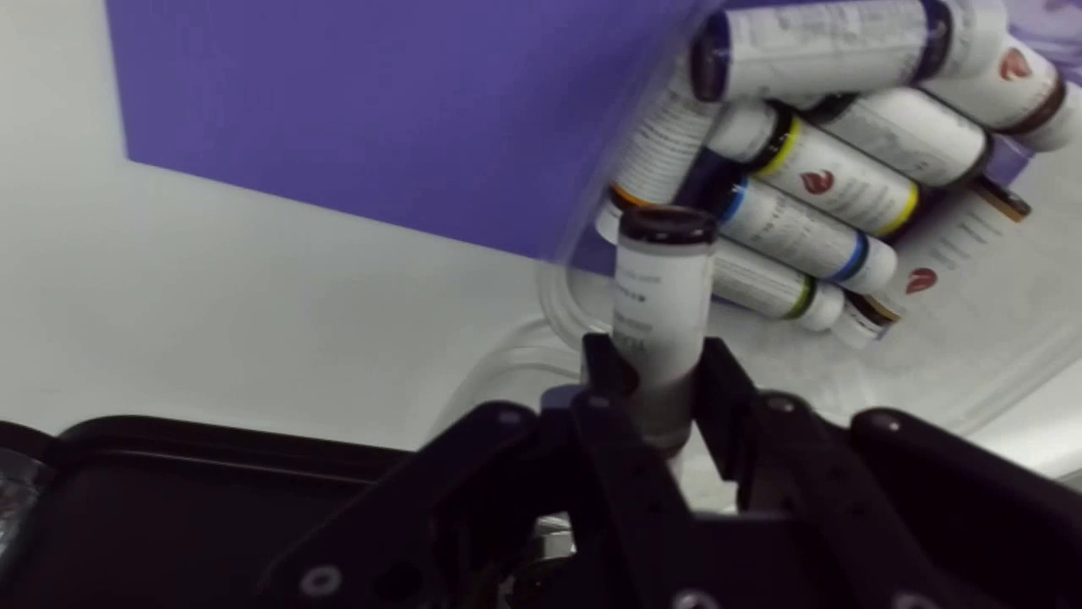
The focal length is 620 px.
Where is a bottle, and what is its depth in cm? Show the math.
Position in the image: (866, 45)
Opposite edges: (689, 56), (1001, 36)
Apparent size = sqrt((1001 - 689)^2 + (56 - 36)^2) = 313 px
Physical size ≈ 8.1 cm
Distance = focal length * physical size / apparent size = 620 * 8.1 / 313 = 16.0 cm
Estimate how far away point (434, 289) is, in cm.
27.5
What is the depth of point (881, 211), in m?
0.217
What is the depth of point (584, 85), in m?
0.217
